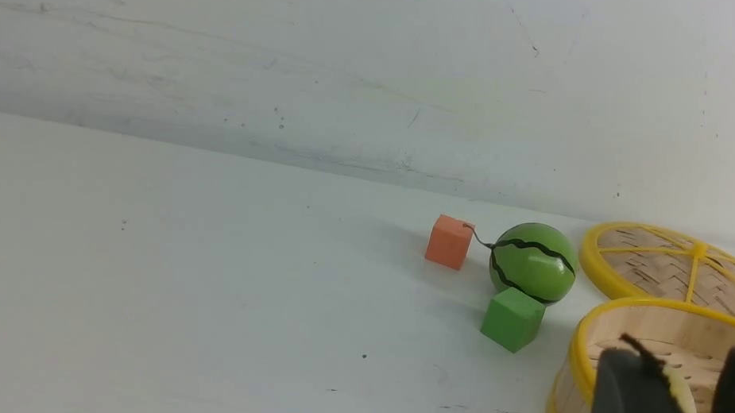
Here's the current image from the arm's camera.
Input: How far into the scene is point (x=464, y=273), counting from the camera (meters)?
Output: 0.671 m
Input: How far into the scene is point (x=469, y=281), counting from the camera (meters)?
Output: 0.659 m
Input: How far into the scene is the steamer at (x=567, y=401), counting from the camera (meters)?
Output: 0.465 m
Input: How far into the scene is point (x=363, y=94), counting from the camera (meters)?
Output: 0.790 m
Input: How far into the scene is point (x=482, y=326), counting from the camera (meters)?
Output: 0.583 m
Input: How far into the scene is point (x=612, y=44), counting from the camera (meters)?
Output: 0.758 m
